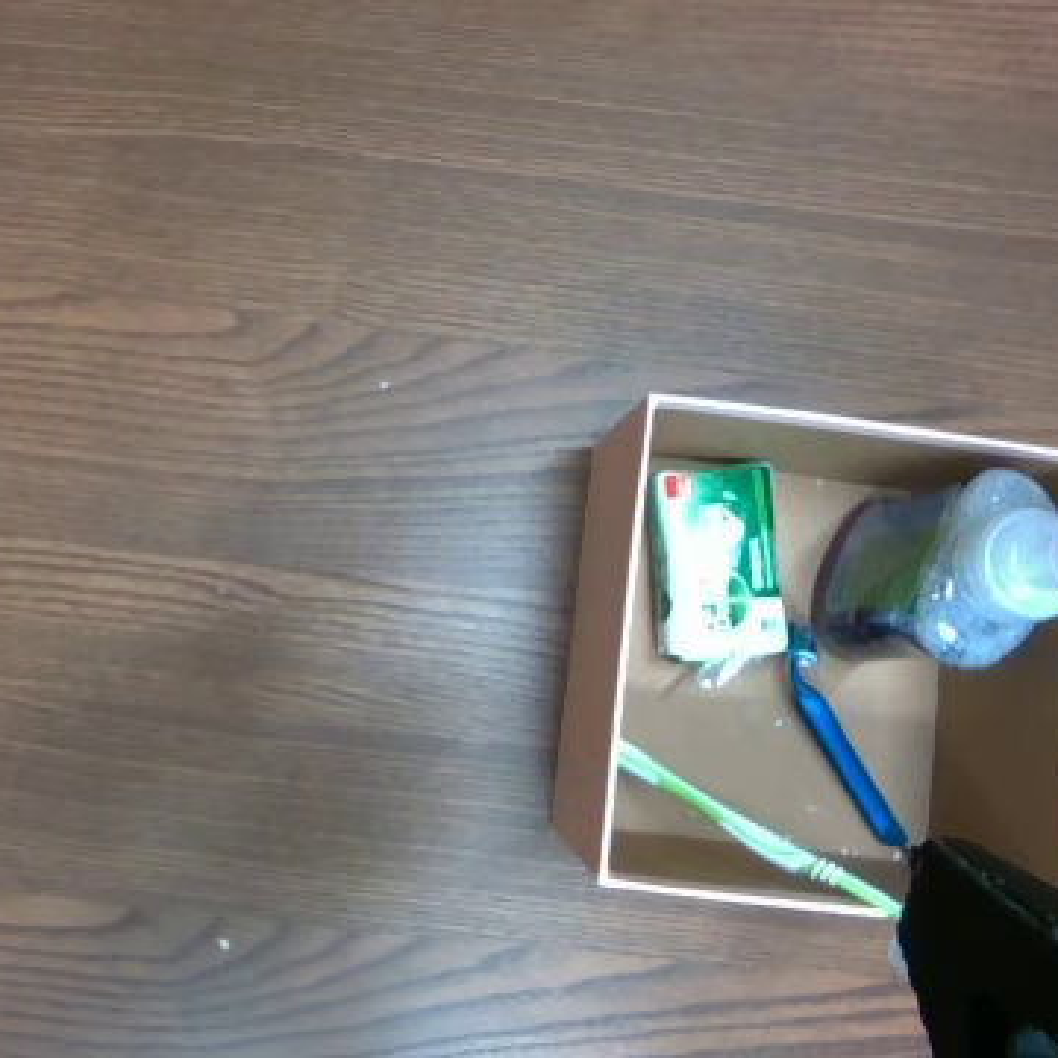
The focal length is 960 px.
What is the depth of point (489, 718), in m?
0.450
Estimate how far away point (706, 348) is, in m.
0.477
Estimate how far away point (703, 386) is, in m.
0.474
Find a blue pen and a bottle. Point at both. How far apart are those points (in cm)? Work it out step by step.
Blue pen: at (803, 645), depth ≈ 46.2 cm
Bottle: at (959, 562), depth ≈ 35.9 cm
Offset across the image ≈ 4.8 cm
Depth offset = 46.2 - 35.9 = 10.3 cm
Straight-line distance = √(offset across the image² + depth offset²) = √(4.8² + 10.3²) = 11.4 cm
